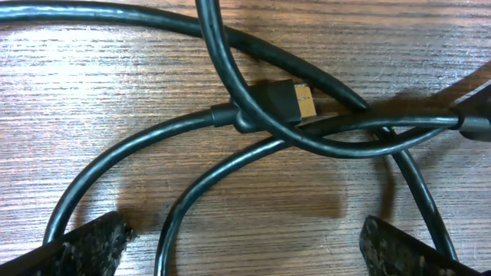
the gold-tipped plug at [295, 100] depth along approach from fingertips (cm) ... 0.8
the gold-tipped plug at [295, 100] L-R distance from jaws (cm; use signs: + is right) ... 1.7
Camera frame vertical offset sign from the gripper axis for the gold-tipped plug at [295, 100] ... up
